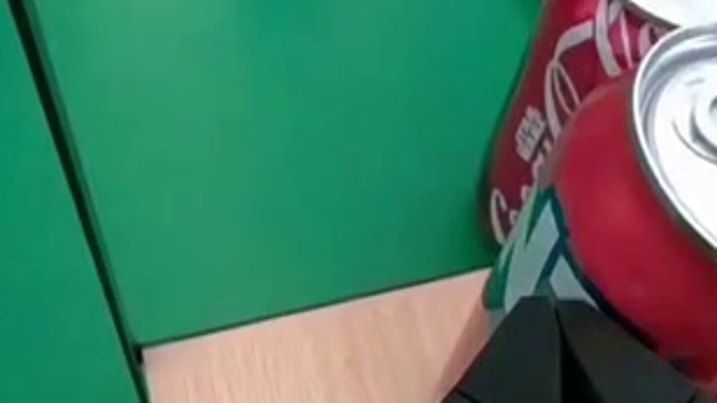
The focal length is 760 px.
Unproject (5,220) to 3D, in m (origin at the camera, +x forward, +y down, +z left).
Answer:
(0.277, 0.006, 0.117)

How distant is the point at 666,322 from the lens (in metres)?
0.094

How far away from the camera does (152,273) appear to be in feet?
0.884

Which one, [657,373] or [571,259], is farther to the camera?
[571,259]

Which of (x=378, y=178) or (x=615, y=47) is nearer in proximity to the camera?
(x=615, y=47)

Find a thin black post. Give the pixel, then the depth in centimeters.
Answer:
(54, 129), 13.4 centimeters

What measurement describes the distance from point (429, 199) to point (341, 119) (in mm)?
52

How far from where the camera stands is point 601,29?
19.5 centimetres

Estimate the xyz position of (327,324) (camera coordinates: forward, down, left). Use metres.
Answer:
(0.210, 0.034, 0.008)

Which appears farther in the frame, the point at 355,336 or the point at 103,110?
the point at 103,110

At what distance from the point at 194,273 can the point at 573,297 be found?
0.611 ft

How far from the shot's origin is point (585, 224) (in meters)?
0.103

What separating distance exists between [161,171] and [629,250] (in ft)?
0.742

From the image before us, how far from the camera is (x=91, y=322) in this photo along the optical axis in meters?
0.257

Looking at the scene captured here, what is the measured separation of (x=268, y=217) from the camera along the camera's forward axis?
288 millimetres

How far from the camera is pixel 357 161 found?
1.010 ft

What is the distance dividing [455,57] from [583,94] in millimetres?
153

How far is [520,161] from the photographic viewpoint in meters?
0.248
